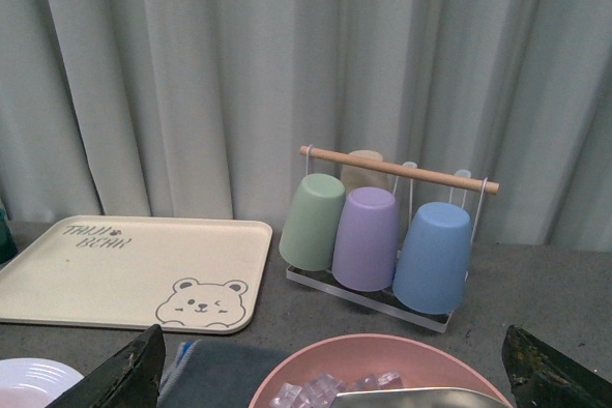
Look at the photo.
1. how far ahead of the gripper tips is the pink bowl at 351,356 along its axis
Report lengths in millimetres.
186 millimetres.
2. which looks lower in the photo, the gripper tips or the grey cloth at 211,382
The grey cloth at 211,382.
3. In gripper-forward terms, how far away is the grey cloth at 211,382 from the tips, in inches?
8.5 inches.
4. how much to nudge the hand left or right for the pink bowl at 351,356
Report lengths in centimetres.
Right 4.4 centimetres.
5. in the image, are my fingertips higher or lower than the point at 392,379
Higher.
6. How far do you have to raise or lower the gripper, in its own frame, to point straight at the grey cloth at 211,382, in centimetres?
Down 26.4 centimetres.
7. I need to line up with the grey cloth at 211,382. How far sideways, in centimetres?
Left 9.0 centimetres.
